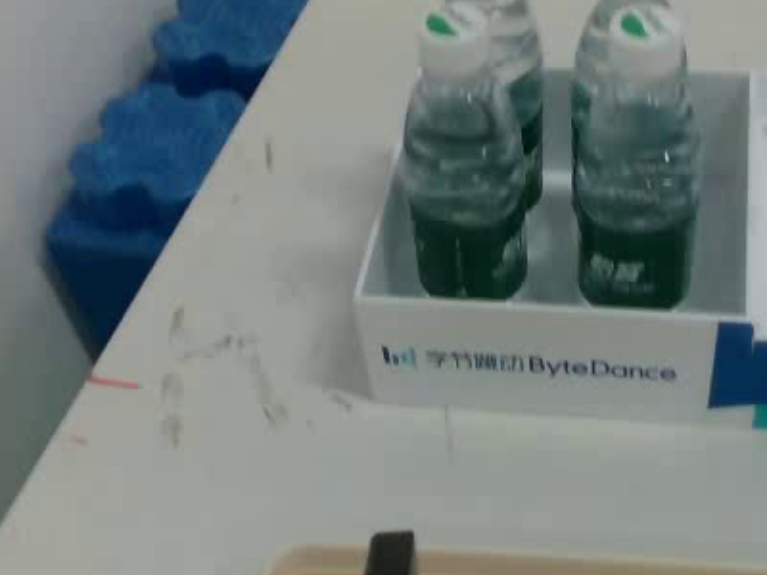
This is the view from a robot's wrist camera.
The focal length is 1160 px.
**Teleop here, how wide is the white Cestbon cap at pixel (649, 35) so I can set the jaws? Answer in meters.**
0.031 m

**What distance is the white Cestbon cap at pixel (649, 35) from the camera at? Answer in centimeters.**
49.7 cm

